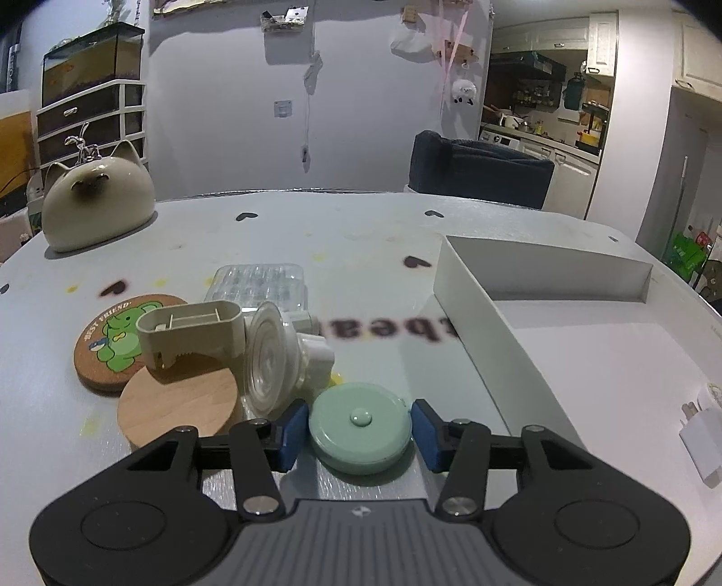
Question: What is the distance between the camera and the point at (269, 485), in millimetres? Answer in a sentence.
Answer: The range from the camera to the point at (269, 485) is 68 millimetres.

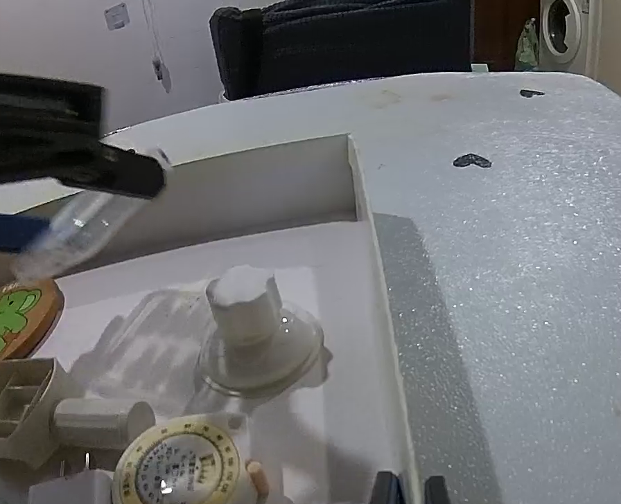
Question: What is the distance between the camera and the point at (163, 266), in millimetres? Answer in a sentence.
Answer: The range from the camera to the point at (163, 266) is 300 millimetres.

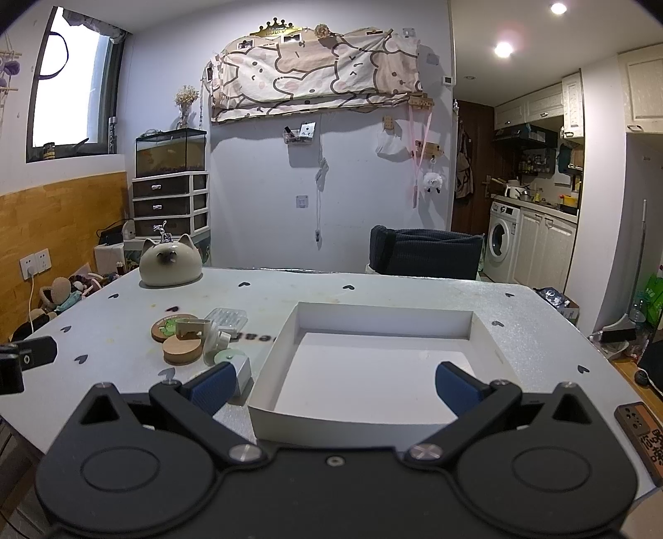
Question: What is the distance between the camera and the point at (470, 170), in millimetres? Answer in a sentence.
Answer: The range from the camera to the point at (470, 170) is 3025 millimetres.

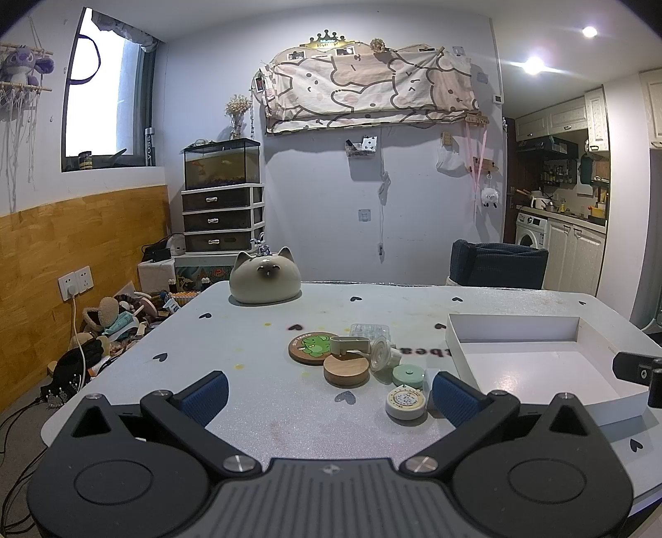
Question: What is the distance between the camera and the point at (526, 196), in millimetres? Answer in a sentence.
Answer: The range from the camera to the point at (526, 196) is 2707 millimetres.

